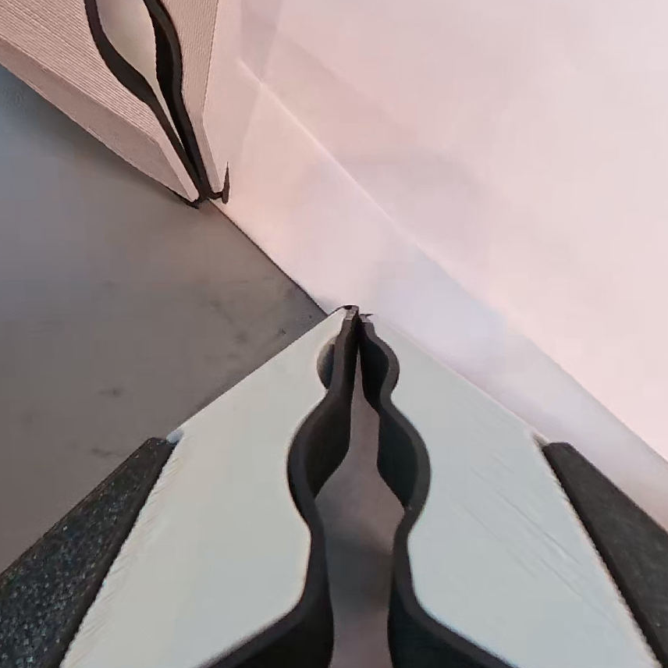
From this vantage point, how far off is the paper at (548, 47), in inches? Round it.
7 inches

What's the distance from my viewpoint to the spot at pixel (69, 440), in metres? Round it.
0.15 metres

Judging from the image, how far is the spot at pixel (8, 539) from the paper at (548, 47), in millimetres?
180 millimetres

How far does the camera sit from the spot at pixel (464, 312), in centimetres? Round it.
16 centimetres

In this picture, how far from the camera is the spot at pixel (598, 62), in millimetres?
167 millimetres

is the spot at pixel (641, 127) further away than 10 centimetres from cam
yes

